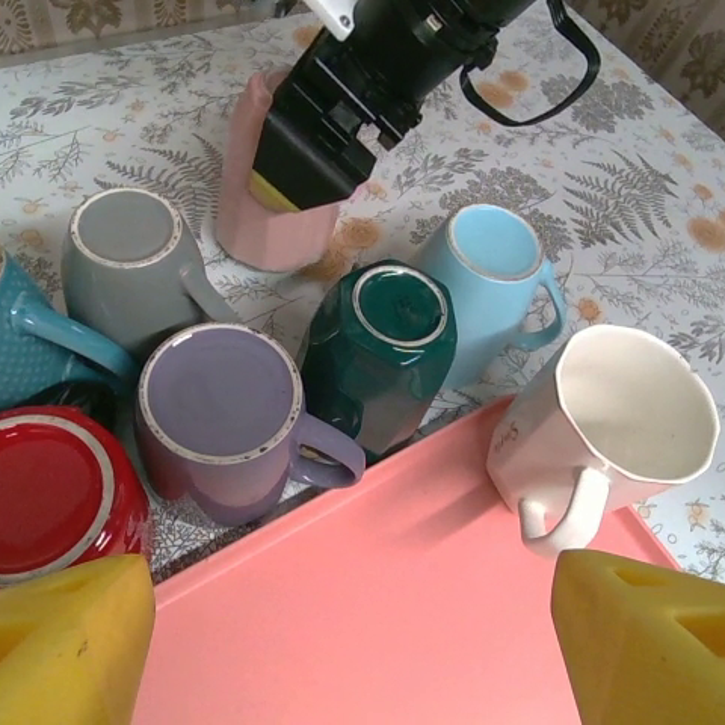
- If a detector's box slid from the upright cream mug seen at (617, 416) onto the inverted lilac mug seen at (224, 416) by mistake, did it slide left or right?
(1) right
(2) left
- 2
- Which side of the pink faceted ceramic mug seen at (249, 198) do I put my fingers on to slide it farther from the gripper, left or right, in the camera view?
(1) right
(2) left
- 1
- Suppose the picture is reflected across a vertical line. Would the inverted dark green mug seen at (382, 340) then sit to the right or left of the inverted grey mug seen at (127, 249)?
(1) right
(2) left
- 2
- If the inverted light blue mug seen at (502, 272) slid steadily leftward across the picture while the pink faceted ceramic mug seen at (249, 198) stayed put, would their side-to-side gap shrink at first?
(1) yes
(2) no
- 1
- Would pulling the inverted dark green mug seen at (382, 340) toward the upright cream mug seen at (617, 416) mean dragging it to the left in the image?
(1) no
(2) yes
- 1
